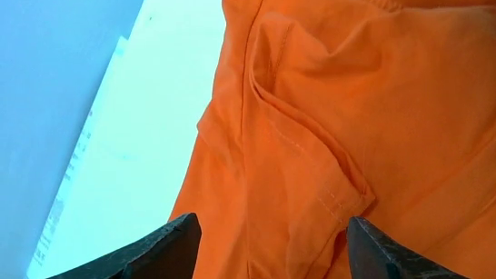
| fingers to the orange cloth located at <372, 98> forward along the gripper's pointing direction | 3.1 inches |
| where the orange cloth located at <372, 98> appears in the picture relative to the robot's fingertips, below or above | above |
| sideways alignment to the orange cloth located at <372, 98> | 2.1 inches right |
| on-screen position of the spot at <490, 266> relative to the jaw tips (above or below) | below |
